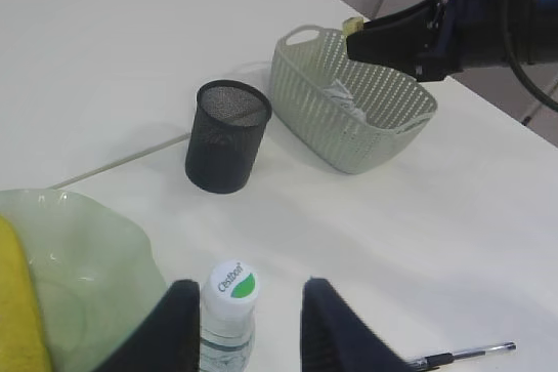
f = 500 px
If the screen darkens row by row starting at the top, which of the banana or the bottle cap near [228, 294] goes dark first?
=> the bottle cap
If the arm adds an item to the right end of the row formed by the banana and the bottle cap near [228, 294], which one does it go next to, the banana or the bottle cap near [228, 294]?
=> the bottle cap
Told to pick the object farther right in the photo, which should the robot choose: the banana or the bottle cap near [228, 294]?
=> the bottle cap
